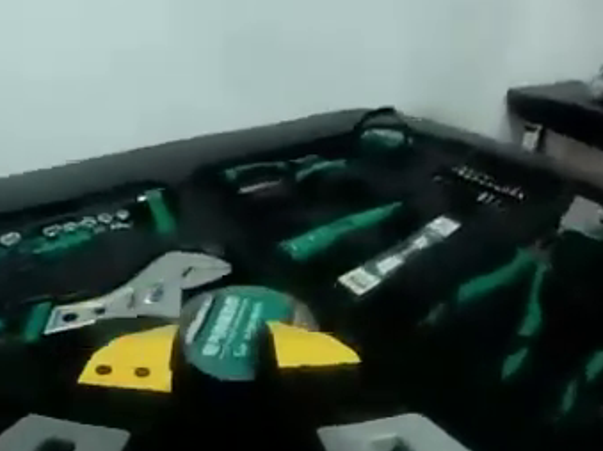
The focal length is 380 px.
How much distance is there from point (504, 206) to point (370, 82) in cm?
47.8

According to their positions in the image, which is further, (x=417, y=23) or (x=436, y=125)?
(x=417, y=23)

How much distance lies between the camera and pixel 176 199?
0.865ft

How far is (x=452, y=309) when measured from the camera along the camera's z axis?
0.170 metres

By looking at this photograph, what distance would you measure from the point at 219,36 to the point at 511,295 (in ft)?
1.585

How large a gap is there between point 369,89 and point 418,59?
16.1 cm

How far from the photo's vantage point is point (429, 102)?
0.789 m

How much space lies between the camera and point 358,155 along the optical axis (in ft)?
1.190

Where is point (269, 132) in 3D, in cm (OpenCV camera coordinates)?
(-4.2, -12.6, 49.7)

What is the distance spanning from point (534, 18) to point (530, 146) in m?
0.436

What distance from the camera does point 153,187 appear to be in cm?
28.2

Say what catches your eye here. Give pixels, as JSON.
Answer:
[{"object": "round tape measure", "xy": [226, 331]}]

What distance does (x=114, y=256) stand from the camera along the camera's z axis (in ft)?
0.630

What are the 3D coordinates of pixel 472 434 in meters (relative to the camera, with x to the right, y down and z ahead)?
(0.063, 0.076, 0.109)

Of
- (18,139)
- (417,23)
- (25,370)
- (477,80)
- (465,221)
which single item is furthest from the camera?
(477,80)

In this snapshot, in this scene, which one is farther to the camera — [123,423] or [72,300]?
[72,300]

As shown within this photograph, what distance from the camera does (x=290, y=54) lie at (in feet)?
1.802

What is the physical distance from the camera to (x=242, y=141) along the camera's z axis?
18.03 inches
